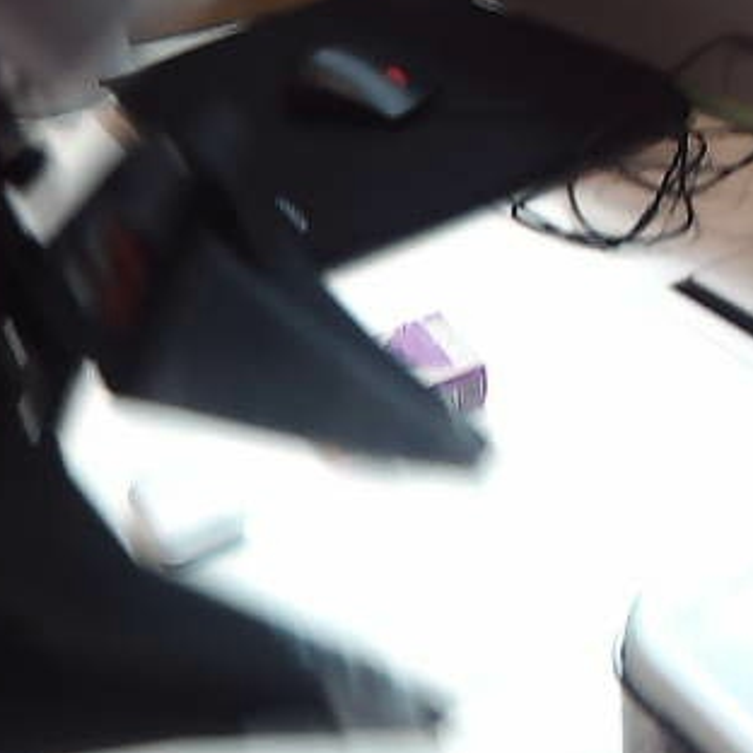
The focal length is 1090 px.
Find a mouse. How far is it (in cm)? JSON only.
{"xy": [339, 83], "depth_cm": 71.1}
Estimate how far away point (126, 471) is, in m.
0.529
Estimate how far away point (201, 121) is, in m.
0.761
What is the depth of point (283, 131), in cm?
72.6
